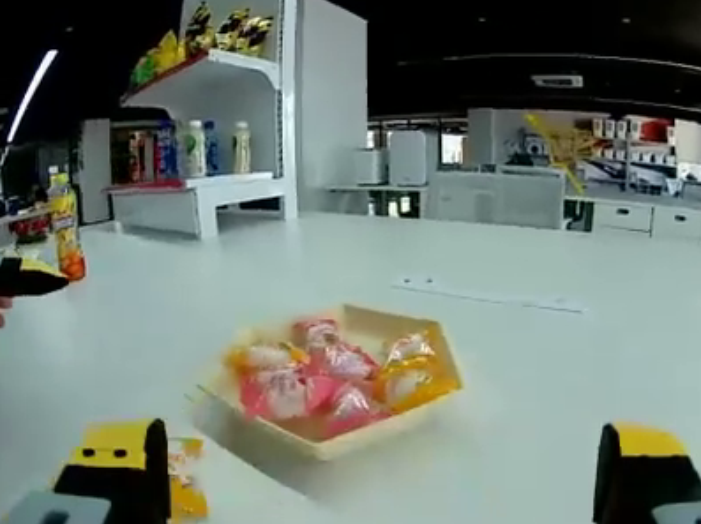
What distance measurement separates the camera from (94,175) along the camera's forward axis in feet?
19.191

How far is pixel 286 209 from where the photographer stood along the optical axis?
4.052ft

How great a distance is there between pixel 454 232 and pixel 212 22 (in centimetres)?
127.9

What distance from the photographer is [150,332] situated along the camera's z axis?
0.414m

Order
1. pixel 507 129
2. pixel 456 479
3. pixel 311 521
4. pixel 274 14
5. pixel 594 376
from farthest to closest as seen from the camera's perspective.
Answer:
1. pixel 507 129
2. pixel 274 14
3. pixel 594 376
4. pixel 456 479
5. pixel 311 521

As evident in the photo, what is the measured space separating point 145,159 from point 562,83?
6.319 meters

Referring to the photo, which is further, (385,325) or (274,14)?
(274,14)

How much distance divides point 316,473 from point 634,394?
0.873 feet

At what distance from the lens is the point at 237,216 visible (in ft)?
4.636

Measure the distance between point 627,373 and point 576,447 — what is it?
127 millimetres

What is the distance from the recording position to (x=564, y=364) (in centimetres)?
30.6

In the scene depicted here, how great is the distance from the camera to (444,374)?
0.858 ft

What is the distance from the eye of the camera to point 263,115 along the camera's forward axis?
1.160 m

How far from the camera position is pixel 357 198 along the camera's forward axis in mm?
3485

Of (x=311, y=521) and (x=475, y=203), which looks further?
(x=475, y=203)

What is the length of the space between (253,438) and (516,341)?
0.914ft

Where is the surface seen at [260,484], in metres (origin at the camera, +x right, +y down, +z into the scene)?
(-0.059, 0.140, 0.200)

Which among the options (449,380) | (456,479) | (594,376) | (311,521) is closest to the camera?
(311,521)

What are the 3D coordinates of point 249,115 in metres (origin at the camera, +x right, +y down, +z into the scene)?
(-0.355, -0.501, 1.184)

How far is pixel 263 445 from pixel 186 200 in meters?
0.886

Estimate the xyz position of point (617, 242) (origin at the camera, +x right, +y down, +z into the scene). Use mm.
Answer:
(688, -46, 785)

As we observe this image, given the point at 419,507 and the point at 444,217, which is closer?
the point at 419,507

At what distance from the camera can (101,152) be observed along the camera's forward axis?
5.993 metres
